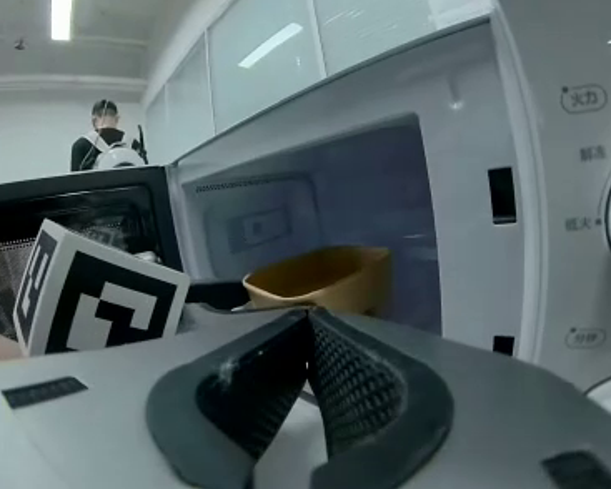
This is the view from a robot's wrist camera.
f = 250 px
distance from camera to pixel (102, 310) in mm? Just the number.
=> 101
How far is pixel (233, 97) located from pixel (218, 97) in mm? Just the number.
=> 218
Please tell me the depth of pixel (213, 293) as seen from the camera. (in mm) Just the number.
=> 235
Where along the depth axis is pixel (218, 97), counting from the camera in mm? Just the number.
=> 1599
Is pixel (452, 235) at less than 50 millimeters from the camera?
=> No.
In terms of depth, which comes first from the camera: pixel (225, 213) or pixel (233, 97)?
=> pixel (225, 213)
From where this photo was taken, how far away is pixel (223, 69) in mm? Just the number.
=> 1479
